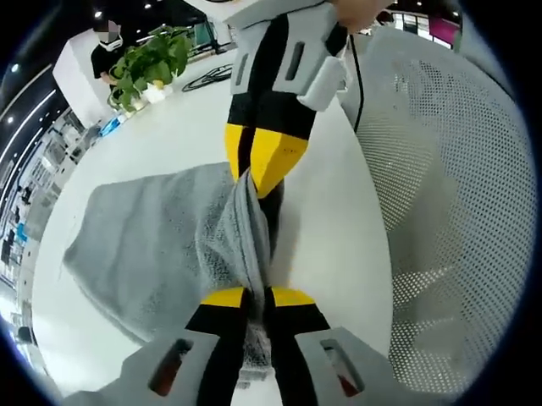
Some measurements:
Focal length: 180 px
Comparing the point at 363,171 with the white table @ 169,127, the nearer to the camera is the point at 363,171.
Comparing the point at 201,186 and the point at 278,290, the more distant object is the point at 201,186.
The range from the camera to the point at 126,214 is seven inches.
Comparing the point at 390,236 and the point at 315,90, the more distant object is the point at 390,236.
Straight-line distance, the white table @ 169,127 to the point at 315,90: fourteen inches.
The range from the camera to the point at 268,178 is four inches.
